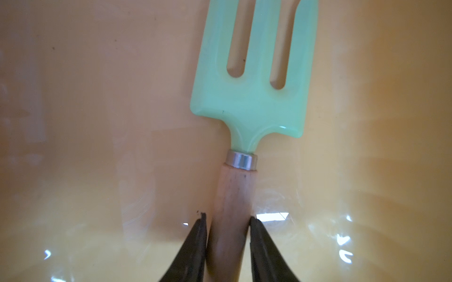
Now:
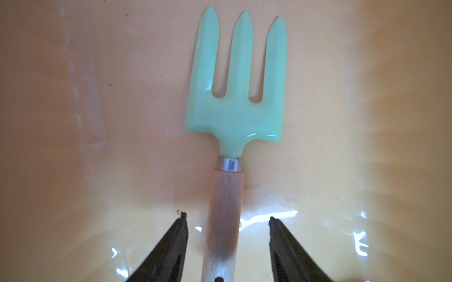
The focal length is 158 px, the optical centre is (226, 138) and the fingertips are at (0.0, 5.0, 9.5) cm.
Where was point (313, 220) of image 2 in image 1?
[301, 223]
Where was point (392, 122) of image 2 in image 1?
[382, 108]
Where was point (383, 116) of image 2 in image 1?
[373, 101]
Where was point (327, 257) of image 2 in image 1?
[308, 264]
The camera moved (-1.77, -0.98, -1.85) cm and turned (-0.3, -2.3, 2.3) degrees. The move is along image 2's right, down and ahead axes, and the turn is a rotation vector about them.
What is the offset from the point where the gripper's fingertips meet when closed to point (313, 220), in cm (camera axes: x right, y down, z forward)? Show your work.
In image 1: (301, 223)
Lens distortion: small
Corrected for the turn = (301, 223) rotated by (0.3, 2.3, -2.3) degrees = (312, 220)
Shift in x = 312 - 313 = -1 px, too small to triangulate
Depth: about 12.4 cm
Right of the camera: about 6.8 cm
Down from the camera: about 6.0 cm
Offset = (right, down, depth) - fingertips = (6.8, 6.0, 12.4) - (0.0, 5.0, 9.5) = (6.8, 1.0, 2.9) cm
Would the fingertips close on that exact spot? no
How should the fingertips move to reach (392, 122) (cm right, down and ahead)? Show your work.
In image 1: (382, 108)
Lens distortion: small
Corrected for the turn = (382, 108) rotated by (0.3, 2.3, -2.3) degrees = (394, 99)
Shift in y = 99 - 122 = -23 px
Pixels from centre = 99 - 138 = -39 px
Depth = (focal length * move down - pixels from centre * move ahead) / shift = (158 * (-0.98) - (-39) * (-1.85)) / (-23) = (-154.84 - 72.15) / (-23) = -226.99 / (-23) = 9.9 cm
Right of the camera = (x - centre x) * depth / focal length = (392 - 226) * 9.9 / 158 = 10.4 cm
Down from the camera = (y - centre y) * depth / focal length = (122 - 138) * 9.9 / 158 = -1.0 cm
Offset = (right, down, depth) - fingertips = (10.4, -1.0, 9.9) - (0.0, 5.0, 9.5) = (10.4, -6.0, 0.4) cm
Would the fingertips close on that exact spot? no
